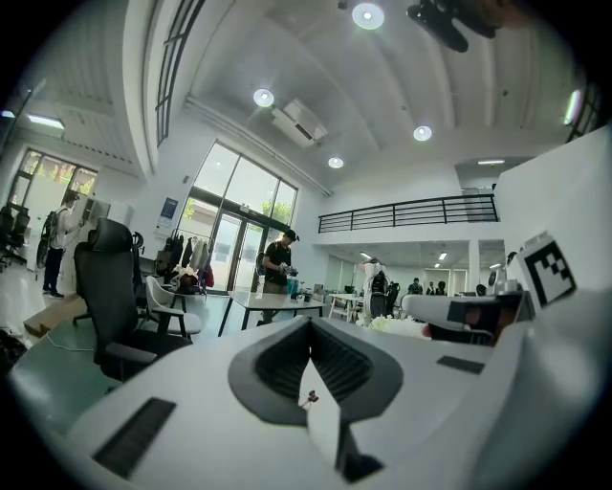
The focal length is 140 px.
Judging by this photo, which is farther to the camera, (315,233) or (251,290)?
(315,233)

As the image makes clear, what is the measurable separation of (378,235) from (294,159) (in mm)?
4068

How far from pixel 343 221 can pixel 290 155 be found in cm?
320.2

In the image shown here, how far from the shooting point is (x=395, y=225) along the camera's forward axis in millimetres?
3992

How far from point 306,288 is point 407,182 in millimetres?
5245

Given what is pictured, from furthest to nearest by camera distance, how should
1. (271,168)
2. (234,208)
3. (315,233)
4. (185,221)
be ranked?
(315,233), (271,168), (234,208), (185,221)

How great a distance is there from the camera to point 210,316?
7.636 feet

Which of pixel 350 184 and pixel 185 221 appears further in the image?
pixel 350 184

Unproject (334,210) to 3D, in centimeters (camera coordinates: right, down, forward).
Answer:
(115.3, -149.0, 582.5)

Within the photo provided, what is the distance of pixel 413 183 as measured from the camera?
3805mm

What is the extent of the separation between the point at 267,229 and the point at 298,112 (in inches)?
145.95

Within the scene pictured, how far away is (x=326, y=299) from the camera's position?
576.0 cm

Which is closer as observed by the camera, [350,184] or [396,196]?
[396,196]

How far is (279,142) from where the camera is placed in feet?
14.639

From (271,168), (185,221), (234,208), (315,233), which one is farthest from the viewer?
(315,233)

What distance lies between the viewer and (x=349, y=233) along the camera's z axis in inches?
190.97

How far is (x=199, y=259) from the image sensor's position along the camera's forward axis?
2938mm

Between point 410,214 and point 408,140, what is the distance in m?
2.724

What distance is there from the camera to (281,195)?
17.349 ft

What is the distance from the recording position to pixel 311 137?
344.1 cm

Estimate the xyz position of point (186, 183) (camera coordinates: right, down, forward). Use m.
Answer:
(-3.027, -1.593, 2.879)

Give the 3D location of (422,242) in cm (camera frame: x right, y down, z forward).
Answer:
(312.0, -9.1, 328.7)

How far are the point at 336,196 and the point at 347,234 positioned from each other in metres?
2.016
